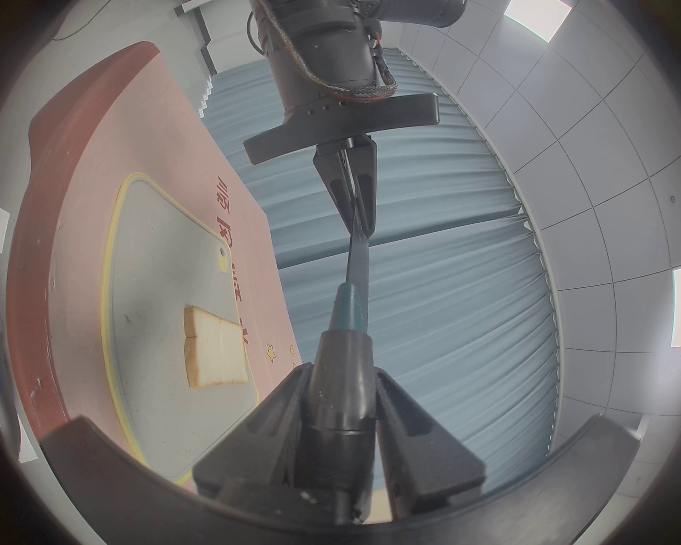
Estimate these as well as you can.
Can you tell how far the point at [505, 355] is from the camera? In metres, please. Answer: Depth: 1.07 m.
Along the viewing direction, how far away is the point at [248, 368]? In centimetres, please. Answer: Maybe 24 cm.
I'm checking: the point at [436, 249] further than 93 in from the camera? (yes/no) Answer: no
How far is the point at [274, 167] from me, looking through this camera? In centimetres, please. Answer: I'd say 124 cm.
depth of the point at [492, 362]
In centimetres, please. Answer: It's roughly 106 cm from the lens.
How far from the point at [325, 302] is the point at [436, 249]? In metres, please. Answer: My estimate is 0.82 m.
